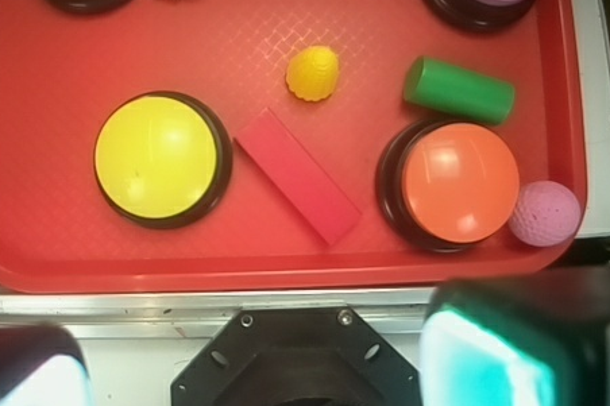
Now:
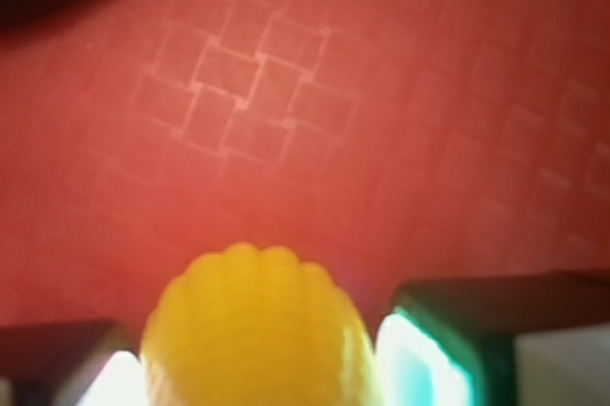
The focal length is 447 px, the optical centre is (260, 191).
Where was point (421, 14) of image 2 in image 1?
[367, 17]
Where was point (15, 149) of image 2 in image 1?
[261, 10]
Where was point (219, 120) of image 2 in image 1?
[311, 23]
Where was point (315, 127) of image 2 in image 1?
[332, 33]
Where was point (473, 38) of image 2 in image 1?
[377, 28]
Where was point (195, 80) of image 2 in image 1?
[309, 11]
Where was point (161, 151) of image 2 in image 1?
[295, 24]
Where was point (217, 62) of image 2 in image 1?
[316, 10]
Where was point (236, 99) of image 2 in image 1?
[317, 19]
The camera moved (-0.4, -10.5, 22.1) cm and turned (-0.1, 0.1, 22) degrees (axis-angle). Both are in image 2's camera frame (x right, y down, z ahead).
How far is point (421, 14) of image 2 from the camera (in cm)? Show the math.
Match in image 1: (367, 17)
Lens distortion: small
Corrected for the turn = (367, 17) rotated by (0.1, -0.1, -22) degrees = (293, -11)
Disparity in x = 293 - 421 = -128 px
Pixels from centre = 293 - 260 = 33 px
Depth = (focal length * move right - pixels from centre * move ahead) / disparity = (447 * (-0.4) - 33 * 22.1) / (-128) = (-178.8 - 729.3) / (-128) = -908.1 / (-128) = 7.1 cm
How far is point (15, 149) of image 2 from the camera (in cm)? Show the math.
Match in image 1: (261, 10)
Lens distortion: small
Corrected for the turn = (261, 10) rotated by (0.1, -0.1, -22) degrees = (192, 22)
Disparity in x = 192 - 15 = 177 px
Pixels from centre = 192 - 260 = -68 px
Depth = (focal length * move right - pixels from centre * move ahead) / disparity = (447 * (-0.4) - (-68) * 22.1) / 177 = (-178.8 - (-1502.8)) / 177 = 1324 / 177 = 7.5 cm
